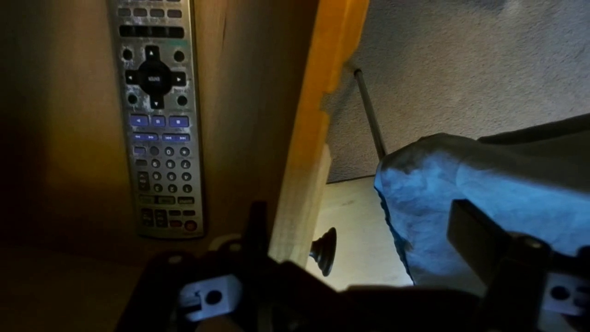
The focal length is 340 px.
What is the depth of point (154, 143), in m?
0.24
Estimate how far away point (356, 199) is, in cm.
46.8
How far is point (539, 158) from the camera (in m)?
0.20
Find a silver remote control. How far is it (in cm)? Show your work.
Pixel: (161, 152)
Edge pixels: (123, 121), (198, 116)
Span in pixels = √((198 - 123)² + (121 - 116)²) = 75 px
True span ≈ 5.3 cm
Depth = focal length · true span / span in pixels = 340 · 5.3 / 75 = 24.0 cm
